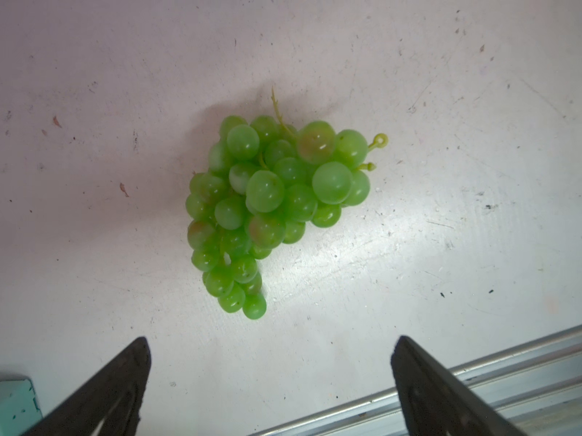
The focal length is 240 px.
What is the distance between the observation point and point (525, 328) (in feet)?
0.729

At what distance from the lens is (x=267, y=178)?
0.365 feet

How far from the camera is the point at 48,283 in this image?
184 millimetres

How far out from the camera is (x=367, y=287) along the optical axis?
205 millimetres

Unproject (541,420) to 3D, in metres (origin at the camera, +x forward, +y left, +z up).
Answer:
(0.240, -0.218, -0.167)

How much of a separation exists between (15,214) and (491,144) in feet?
1.187

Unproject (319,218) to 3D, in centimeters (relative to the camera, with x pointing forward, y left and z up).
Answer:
(12.8, -1.4, 0.0)

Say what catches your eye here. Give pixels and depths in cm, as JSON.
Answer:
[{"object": "table", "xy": [447, 151], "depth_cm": 18.6}]

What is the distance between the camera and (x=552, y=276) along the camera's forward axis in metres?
0.213

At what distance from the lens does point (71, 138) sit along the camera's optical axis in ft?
0.537

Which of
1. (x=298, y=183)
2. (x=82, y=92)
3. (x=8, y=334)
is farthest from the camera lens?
(x=8, y=334)

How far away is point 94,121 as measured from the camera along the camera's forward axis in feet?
0.534

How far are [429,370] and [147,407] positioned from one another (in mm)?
252

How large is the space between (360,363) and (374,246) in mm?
100

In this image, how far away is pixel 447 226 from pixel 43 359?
35.6 cm

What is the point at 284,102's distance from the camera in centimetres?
17.0

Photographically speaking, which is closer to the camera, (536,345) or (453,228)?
(453,228)

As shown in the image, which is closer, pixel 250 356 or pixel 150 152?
pixel 150 152
